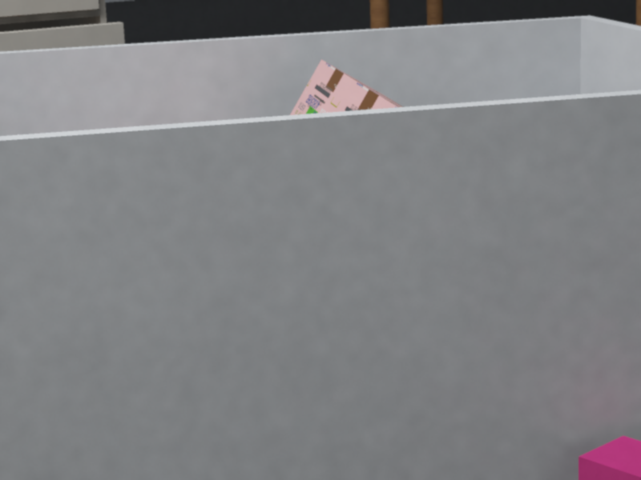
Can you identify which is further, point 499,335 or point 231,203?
point 499,335

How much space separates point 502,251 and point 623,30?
0.37 m

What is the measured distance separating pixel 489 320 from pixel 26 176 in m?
0.25

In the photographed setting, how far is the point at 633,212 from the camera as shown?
2.377ft

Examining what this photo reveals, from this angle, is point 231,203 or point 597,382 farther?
point 597,382

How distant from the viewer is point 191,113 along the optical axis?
1.06 metres

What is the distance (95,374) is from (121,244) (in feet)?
0.22

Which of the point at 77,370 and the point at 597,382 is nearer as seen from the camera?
the point at 77,370

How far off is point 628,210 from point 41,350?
307 mm

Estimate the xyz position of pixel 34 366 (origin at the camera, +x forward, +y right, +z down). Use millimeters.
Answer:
(679, -139, 62)

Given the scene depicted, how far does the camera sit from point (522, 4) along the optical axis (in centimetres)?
374.1

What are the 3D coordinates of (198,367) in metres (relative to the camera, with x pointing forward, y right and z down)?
(0.696, -0.061, 0.064)

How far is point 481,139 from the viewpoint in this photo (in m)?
0.70

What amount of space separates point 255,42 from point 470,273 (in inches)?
15.70

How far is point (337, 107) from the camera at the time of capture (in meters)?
0.91

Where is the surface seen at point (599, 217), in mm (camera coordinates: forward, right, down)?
(721, 144, -12)

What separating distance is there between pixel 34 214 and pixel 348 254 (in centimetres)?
15.5

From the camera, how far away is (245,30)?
334.6cm

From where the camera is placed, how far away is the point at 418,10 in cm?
370.3

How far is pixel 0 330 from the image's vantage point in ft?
2.20

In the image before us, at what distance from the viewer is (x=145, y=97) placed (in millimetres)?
1047
